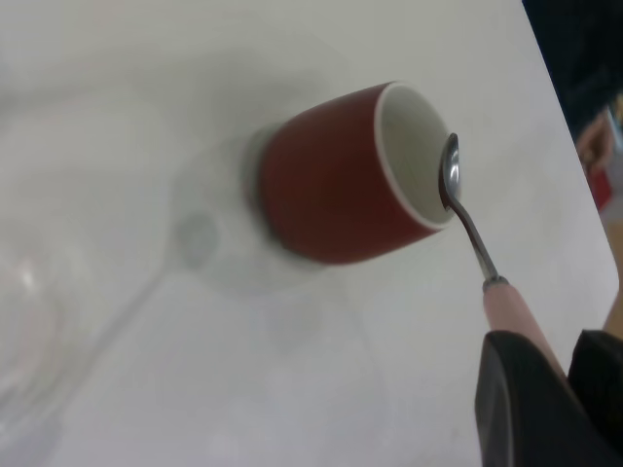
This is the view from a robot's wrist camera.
**Identify whichever of point (532, 181) and point (255, 28) lies farther from the camera.**
Point (532, 181)

**Is it the case that point (604, 98) lies farther from the camera than point (555, 249)? (Y/N)**
Y

**Between point (603, 418) and point (542, 218), which is at greater depth?**
Point (542, 218)

**How far is point (270, 18) from me, looking through this camera (inches)?**
15 inches

**Please compute the straight-line distance between point (542, 218) and point (603, 418). (Unit: inches)**
23 inches

